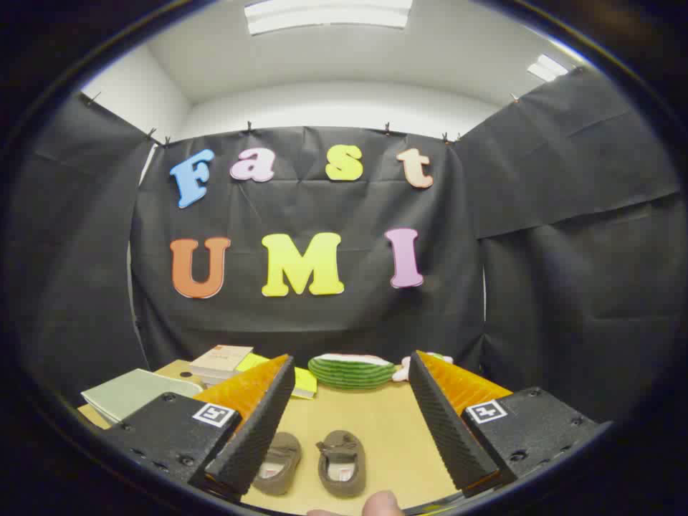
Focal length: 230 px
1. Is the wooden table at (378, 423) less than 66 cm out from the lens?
yep
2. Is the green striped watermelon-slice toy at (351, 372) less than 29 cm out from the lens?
nope
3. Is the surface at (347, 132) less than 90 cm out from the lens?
nope
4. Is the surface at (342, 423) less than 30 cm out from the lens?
nope
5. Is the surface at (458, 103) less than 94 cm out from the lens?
nope
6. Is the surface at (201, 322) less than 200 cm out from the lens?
yep
